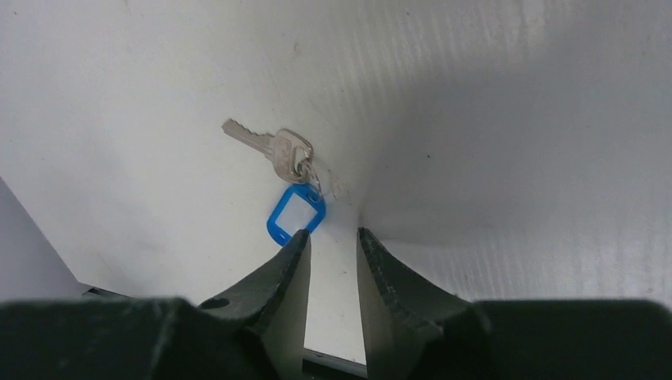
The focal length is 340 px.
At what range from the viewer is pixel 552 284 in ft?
0.378

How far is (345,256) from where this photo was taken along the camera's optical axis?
0.543 feet

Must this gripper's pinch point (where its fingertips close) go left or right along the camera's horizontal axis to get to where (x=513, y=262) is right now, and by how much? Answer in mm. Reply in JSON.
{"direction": "right", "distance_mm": 63}

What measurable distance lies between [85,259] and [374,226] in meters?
0.477

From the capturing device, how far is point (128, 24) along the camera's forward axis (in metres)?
0.171

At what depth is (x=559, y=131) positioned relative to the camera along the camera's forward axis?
0.305 ft

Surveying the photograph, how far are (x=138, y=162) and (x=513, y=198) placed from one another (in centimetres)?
23.5

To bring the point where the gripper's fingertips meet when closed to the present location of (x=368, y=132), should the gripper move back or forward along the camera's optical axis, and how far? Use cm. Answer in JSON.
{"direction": "back", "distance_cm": 2.3}

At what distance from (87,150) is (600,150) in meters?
0.330

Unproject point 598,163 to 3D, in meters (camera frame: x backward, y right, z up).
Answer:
(-0.092, 0.071, 0.008)

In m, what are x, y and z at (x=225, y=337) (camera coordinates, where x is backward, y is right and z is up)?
(-0.043, -0.014, -0.018)

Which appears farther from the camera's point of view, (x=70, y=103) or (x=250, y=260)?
(x=70, y=103)

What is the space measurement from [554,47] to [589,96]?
0.61 inches

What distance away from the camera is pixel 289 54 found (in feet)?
0.421

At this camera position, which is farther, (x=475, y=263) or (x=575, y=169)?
(x=475, y=263)

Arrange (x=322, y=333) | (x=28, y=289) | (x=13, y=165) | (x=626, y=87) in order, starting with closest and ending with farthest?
(x=626, y=87) → (x=322, y=333) → (x=13, y=165) → (x=28, y=289)

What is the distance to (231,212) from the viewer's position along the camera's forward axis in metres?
0.203

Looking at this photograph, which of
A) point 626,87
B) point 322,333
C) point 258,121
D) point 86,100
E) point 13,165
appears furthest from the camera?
point 13,165

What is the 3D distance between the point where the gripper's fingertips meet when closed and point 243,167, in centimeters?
6.1

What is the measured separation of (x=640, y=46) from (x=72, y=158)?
37.9 centimetres

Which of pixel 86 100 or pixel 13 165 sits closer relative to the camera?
pixel 86 100

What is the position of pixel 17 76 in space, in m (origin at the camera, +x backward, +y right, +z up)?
(-0.280, -0.263, 0.096)

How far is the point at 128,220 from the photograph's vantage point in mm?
299

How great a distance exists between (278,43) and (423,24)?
56 mm

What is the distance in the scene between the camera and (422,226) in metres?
0.133

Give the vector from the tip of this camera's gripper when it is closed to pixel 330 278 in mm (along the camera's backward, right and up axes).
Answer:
(-31, -2, -27)

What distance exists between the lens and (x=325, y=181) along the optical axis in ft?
0.490
